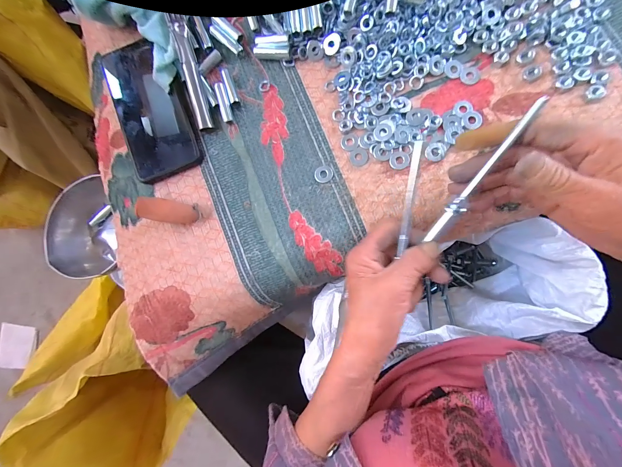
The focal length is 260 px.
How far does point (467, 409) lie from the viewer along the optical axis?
222 millimetres

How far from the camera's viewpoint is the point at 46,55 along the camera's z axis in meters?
0.482

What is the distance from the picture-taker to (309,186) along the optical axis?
0.924 ft

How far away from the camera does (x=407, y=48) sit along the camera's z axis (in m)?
0.265

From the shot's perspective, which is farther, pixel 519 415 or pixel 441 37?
pixel 441 37

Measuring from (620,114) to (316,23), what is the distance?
29.2 centimetres

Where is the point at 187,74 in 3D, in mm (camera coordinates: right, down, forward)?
(-132, -170, 283)

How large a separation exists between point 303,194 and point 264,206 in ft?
0.144

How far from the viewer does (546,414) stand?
17.1 cm

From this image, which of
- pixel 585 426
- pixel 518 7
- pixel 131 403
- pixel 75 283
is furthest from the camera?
pixel 75 283

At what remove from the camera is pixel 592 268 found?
281mm

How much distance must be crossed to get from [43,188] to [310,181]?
1086 mm

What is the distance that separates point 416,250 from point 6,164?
1.131 m

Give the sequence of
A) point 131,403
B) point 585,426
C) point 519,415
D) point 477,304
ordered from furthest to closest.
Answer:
1. point 131,403
2. point 477,304
3. point 519,415
4. point 585,426

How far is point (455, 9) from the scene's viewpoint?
0.262 meters

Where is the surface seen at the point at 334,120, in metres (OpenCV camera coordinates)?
(0.026, -0.121, 0.285)

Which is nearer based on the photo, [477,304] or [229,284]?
[229,284]

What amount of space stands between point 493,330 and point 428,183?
212mm

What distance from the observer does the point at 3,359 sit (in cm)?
78.7

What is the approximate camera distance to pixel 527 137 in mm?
195

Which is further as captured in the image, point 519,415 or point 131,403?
point 131,403

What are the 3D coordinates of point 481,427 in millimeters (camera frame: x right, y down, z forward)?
(131, 149, 203)

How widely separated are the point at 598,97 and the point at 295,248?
0.308m
